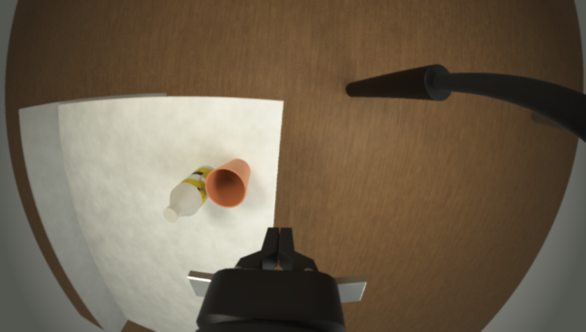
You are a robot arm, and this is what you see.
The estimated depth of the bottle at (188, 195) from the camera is 0.373 m.
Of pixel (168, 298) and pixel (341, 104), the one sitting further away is pixel (341, 104).
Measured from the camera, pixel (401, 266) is 1.646 m away.
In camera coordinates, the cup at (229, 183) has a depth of 0.490 m.
